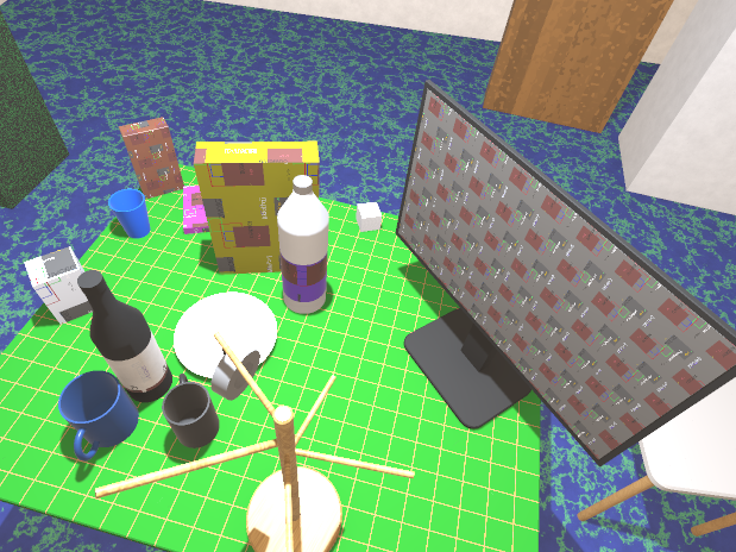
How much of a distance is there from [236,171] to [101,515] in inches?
22.53

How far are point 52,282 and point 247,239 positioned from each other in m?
0.341

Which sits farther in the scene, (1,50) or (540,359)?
(1,50)

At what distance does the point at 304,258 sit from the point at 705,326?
58.2cm

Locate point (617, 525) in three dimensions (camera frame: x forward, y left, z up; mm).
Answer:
(1584, -819, -816)

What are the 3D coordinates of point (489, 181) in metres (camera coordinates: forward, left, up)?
(0.681, -0.171, 0.134)

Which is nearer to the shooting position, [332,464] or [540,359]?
[540,359]

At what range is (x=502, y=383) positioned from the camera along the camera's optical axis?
91.3 centimetres

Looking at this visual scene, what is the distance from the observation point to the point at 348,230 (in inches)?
44.77

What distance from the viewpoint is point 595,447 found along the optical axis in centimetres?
70.7

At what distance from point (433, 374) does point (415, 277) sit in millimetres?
239

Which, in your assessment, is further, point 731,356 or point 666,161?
point 666,161

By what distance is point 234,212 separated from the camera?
889 millimetres

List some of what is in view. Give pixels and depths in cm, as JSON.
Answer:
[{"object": "bottle", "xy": [125, 342], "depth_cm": 69.5}, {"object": "box", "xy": [250, 198], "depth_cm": 86.7}, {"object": "plate", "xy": [226, 319], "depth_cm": 95.1}, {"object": "cup", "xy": [133, 218], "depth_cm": 100.9}]

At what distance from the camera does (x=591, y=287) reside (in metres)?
0.598

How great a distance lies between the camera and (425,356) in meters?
0.934

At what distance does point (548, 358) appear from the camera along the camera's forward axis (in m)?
0.718

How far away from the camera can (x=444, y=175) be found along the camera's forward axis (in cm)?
76.4
